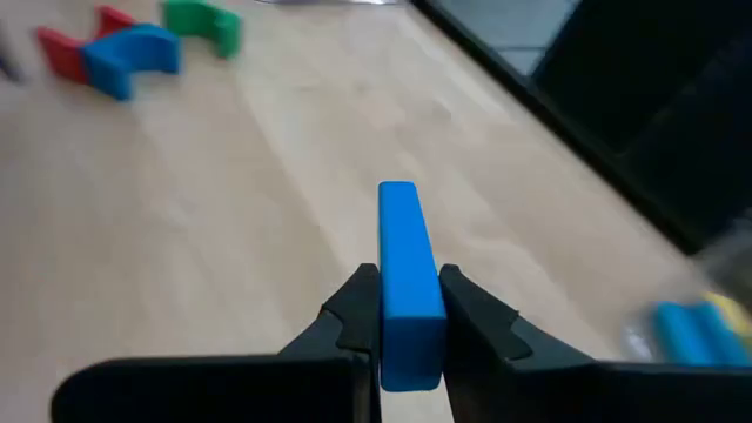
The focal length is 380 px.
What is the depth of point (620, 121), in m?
1.134
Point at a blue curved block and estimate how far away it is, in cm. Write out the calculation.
Location: (139, 48)
Opposite edges: (89, 79), (178, 42)
Size in pixels = sqrt((178 - 89)^2 + (79 - 42)^2) = 96 px
Real size ≈ 6.7 cm
Distance from the camera = focal length * real size / size in pixels = 380 * 6.7 / 96 = 26.5 cm
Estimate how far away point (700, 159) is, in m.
0.929
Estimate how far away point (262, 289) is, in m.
0.215
